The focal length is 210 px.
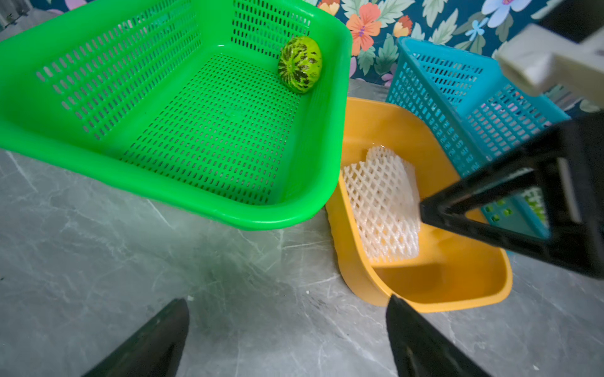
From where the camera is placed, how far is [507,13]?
1.349ft

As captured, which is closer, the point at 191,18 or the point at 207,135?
the point at 207,135

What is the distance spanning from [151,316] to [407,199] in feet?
0.933

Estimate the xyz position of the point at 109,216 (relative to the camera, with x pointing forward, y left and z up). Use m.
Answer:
(0.201, 0.174, -0.024)

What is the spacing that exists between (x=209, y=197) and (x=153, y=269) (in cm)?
11.1

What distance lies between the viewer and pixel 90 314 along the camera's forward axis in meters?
0.162

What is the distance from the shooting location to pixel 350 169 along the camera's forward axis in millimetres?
274

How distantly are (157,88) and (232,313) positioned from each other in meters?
0.287

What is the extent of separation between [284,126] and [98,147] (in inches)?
8.75

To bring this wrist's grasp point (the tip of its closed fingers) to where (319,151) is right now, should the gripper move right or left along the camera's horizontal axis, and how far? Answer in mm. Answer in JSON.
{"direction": "right", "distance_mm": 23}

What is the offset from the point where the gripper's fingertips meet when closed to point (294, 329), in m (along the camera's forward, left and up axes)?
(0.094, -0.002, -0.067)

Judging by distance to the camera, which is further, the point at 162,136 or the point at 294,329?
the point at 162,136

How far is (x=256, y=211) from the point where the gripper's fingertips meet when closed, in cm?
5.8

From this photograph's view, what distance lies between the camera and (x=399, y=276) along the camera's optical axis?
23.6 centimetres

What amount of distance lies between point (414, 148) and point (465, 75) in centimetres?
23.7

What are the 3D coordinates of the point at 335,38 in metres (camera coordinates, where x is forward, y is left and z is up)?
(0.323, -0.067, 0.218)

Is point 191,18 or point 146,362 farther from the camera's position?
point 191,18

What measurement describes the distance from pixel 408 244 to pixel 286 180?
6.25 inches

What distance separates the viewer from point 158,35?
0.898 ft

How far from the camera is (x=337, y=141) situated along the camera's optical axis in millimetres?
177

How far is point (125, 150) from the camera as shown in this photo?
0.776ft

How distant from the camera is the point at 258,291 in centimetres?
19.8

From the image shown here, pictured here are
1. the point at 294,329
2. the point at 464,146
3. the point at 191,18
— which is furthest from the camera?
the point at 191,18

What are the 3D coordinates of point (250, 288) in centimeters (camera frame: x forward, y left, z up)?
(19.8, 3.9, -8.7)

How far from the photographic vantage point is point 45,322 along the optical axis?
154mm

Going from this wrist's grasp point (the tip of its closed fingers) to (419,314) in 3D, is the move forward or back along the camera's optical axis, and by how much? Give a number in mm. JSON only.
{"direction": "back", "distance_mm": 17}

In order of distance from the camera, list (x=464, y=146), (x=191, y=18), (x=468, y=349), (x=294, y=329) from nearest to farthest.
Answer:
(x=468, y=349) < (x=294, y=329) < (x=464, y=146) < (x=191, y=18)
